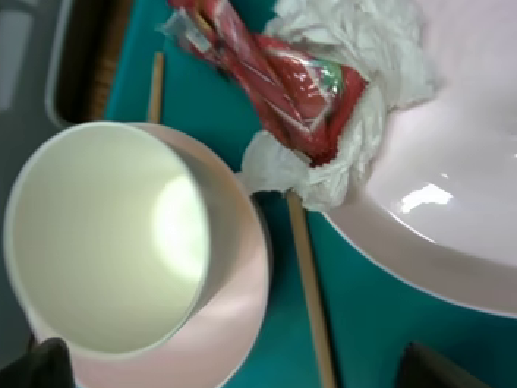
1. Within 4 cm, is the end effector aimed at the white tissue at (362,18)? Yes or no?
no
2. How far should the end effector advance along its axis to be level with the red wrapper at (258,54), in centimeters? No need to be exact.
11
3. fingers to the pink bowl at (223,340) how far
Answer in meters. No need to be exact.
0.12
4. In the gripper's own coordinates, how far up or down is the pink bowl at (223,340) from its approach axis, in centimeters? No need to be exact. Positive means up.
-7
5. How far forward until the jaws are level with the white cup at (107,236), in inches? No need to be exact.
4
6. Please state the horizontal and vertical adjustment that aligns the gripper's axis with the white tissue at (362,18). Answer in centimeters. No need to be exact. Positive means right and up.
[5, 6]
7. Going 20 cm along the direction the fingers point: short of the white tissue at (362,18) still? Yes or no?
no
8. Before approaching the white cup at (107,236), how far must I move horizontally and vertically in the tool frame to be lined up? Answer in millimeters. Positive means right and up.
[-54, -32]
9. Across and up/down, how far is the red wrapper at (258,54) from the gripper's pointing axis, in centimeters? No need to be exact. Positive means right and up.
[1, 4]
